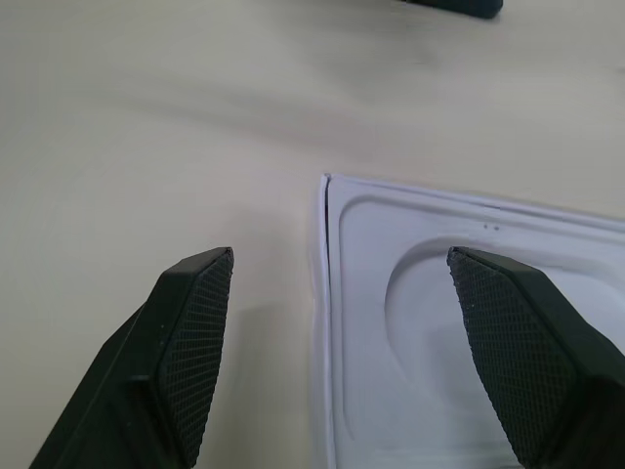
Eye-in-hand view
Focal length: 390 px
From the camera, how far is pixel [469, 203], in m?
0.136 m.

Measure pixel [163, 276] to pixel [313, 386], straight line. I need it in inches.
2.1 in.

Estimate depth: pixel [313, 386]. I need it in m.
0.104 m.

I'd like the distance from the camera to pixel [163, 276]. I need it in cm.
7.5 cm.

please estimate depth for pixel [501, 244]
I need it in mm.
136 mm.

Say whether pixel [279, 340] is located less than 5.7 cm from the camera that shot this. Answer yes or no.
No.

